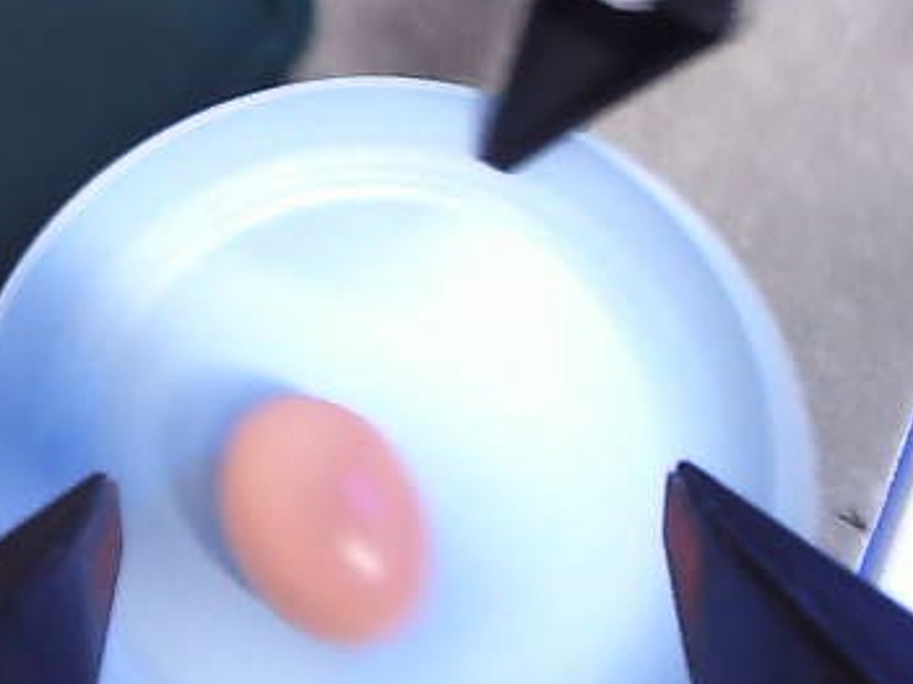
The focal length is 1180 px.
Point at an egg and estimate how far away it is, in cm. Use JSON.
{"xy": [321, 513], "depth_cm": 27.0}
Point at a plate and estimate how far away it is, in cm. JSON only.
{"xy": [547, 334], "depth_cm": 32.7}
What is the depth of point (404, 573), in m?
0.274
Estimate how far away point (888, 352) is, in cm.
36.9
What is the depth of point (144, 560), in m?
0.290
